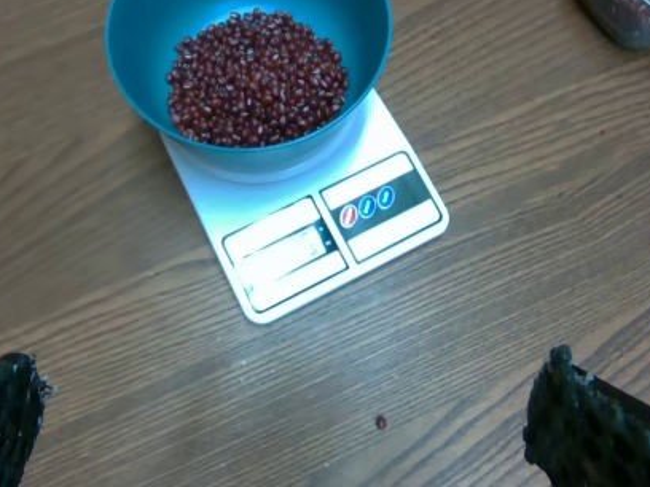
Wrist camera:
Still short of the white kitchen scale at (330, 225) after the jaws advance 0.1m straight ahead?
yes
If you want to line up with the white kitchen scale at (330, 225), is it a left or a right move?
right
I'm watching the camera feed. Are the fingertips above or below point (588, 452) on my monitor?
above
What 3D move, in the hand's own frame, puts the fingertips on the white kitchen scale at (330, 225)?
0.025m right, 0.095m down and 0.234m forward
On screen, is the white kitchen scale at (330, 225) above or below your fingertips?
above
